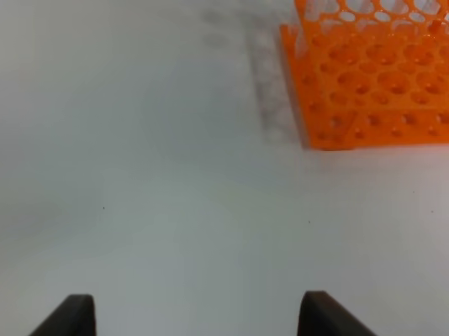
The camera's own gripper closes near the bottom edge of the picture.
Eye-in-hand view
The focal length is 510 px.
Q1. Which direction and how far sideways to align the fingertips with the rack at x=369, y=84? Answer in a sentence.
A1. My estimate is 16.7 centimeters right.

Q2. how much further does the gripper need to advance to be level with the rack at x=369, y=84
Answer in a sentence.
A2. That'd be 37.0 centimeters.

